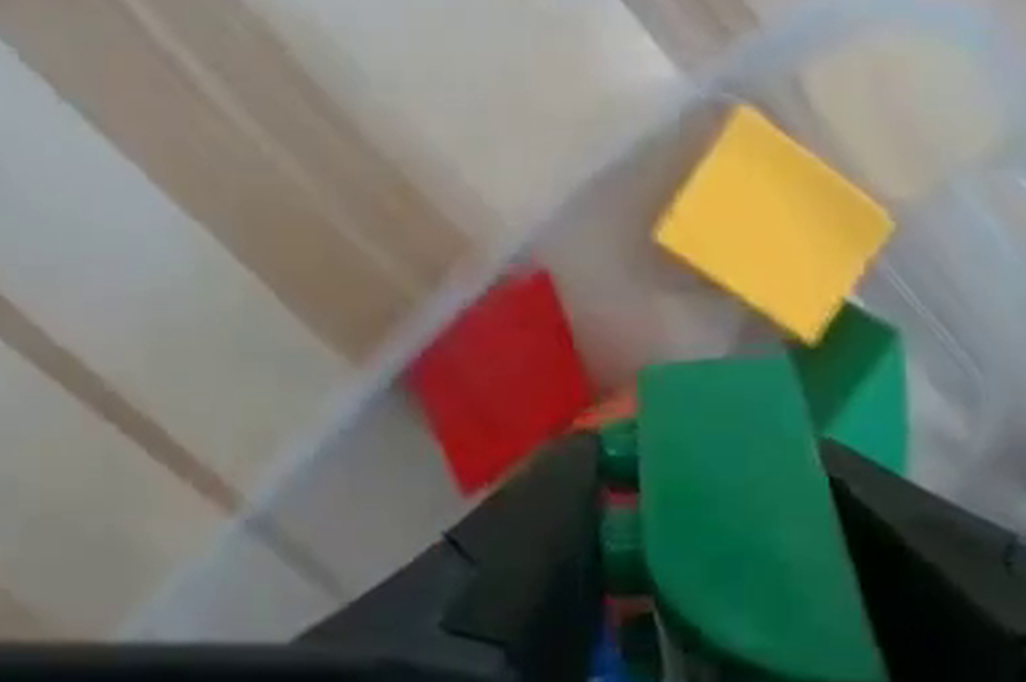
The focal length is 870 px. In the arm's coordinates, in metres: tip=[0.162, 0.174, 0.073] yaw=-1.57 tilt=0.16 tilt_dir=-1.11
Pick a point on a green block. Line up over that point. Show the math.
Green block: pixel (750, 515)
Going straight down, the gripper lands at: (713, 471)
Error right in the picture ≈ -0.003 m
Error up in the picture ≈ 0.007 m, after correcting for the viewing angle (in raw pixels, the point is below the landing spot)
Picture right, in the arm's axes = (cos(yaw), sin(yaw)) = (cos(-1.57), sin(-1.57)) = (0.001, -1.000)
Picture up, in the arm's axes = (-sin(yaw), cos(yaw)) = (1.000, 0.001)
Move = error right × picture right + error up × picture up = -0.003 × (0.001, -1.000) + 0.007 × (1.000, 0.001) = (0.007, 0.003) m
Goal = tip + move = (0.162, 0.174) + (0.007, 0.003) = (0.169, 0.177) m
Distance to move = √(0.007² + 0.003²) = 0.008 m
Lined up before the move (within 0.02 m)? 0.008 < 0.02, so yes
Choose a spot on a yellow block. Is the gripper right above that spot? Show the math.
Yellow block: pixel (776, 225)
Going straight down, the gripper lands at: (713, 471)
Error right in the picture ≈ 0.026 m
Error up in the picture ≈ 0.020 m
Picture right, in the arm's axes = (cos(yaw), sin(yaw)) = (cos(-1.57), sin(-1.57)) = (0.001, -1.000)
Picture up, in the arm's axes = (-sin(yaw), cos(yaw)) = (1.000, 0.001)
Move = error right × picture right + error up × picture up = 0.026 × (0.001, -1.000) + 0.020 × (1.000, 0.001) = (0.020, -0.026) m
Goal = tip + move = (0.162, 0.174) + (0.020, -0.026) = (0.182, 0.148) m
Distance to move = √(0.020² + (-0.026)²) = 0.033 m
Lined up (within 0.02 m)? 0.033 ≥ 0.02, so no
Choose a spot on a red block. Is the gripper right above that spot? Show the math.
Red block: pixel (497, 374)
Going straight down, the gripper lands at: (713, 471)
Error right in the picture ≈ -0.028 m
Error up in the picture ≈ -0.011 m, after correcting for the viewing angle (in raw pixels, the point is above the landing spot)
Picture right, in the arm's axes = (cos(yaw), sin(yaw)) = (cos(-1.57), sin(-1.57)) = (0.001, -1.000)
Picture up, in the arm's axes = (-sin(yaw), cos(yaw)) = (1.000, 0.001)
Move = error right × picture right + error up × picture up = -0.028 × (0.001, -1.000) + (-0.011) × (1.000, 0.001) = (-0.011, 0.028) m
Goal = tip + move = (0.162, 0.174) + (-0.011, 0.028) = (0.151, 0.202) m
Distance to move = √((-0.011)² + 0.028²) = 0.030 m
Lined up (within 0.02 m)? 0.030 ≥ 0.02, so no
